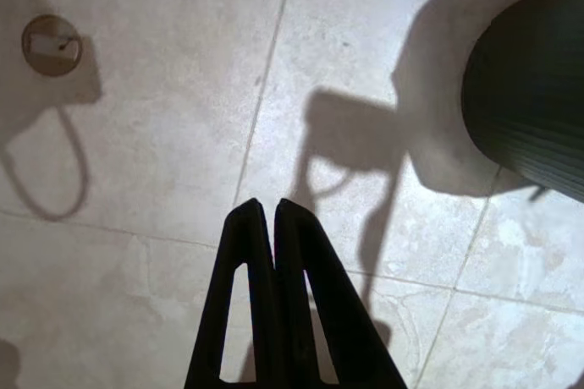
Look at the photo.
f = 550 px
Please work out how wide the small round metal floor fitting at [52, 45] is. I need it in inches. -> Somewhere near 2.3 in.
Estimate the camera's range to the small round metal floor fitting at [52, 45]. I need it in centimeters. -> 55.6 cm from the camera.
